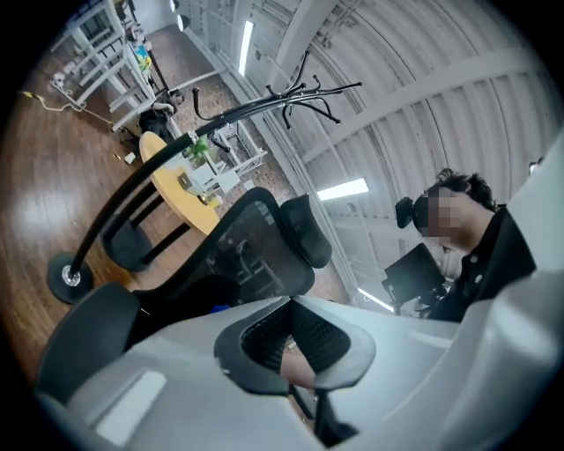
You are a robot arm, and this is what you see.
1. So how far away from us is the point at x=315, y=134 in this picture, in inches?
86.6 inches.
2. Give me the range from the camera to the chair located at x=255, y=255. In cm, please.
42.8 centimeters.
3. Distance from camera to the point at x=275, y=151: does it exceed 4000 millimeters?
No.
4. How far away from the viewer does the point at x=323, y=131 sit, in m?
1.768 meters.
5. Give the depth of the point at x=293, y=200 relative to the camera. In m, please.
0.428 meters.
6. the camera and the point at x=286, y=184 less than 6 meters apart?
Yes.
